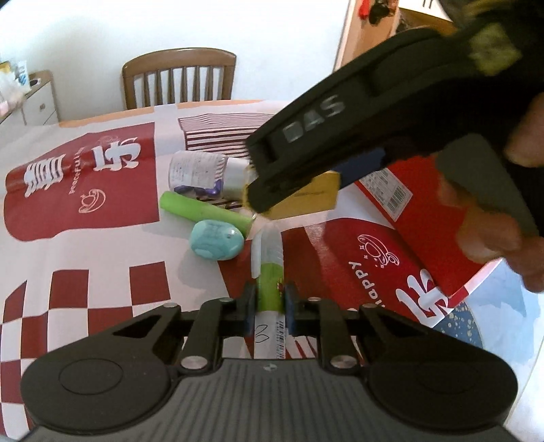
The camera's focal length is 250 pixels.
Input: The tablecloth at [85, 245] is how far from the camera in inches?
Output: about 6.5 inches
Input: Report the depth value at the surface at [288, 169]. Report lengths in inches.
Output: about 3.3 inches
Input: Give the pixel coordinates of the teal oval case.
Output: [217, 240]
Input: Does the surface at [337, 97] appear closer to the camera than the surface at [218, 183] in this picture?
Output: yes
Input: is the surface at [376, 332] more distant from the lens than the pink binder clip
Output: no pink binder clip in this image
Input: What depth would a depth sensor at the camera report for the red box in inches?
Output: about 7.5 inches
